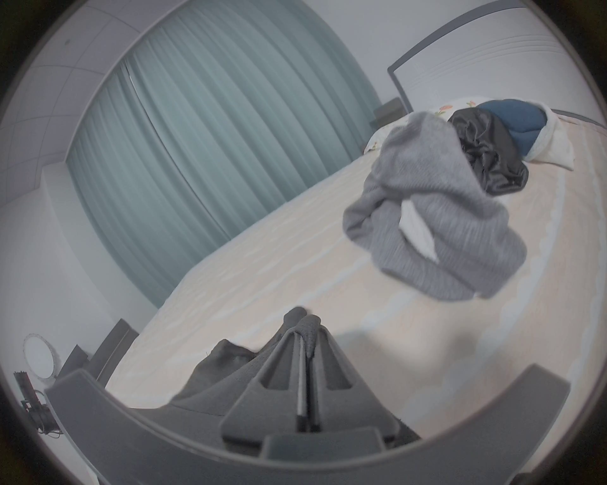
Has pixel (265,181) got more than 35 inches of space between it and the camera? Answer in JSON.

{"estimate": true}

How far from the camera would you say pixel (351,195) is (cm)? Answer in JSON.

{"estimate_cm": 41.4}

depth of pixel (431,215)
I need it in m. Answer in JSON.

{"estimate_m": 0.106}

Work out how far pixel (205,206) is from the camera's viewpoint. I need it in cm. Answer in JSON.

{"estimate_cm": 121.7}

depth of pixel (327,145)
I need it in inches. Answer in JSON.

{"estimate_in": 44.0}

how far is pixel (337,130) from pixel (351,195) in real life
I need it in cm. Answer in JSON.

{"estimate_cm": 102.9}

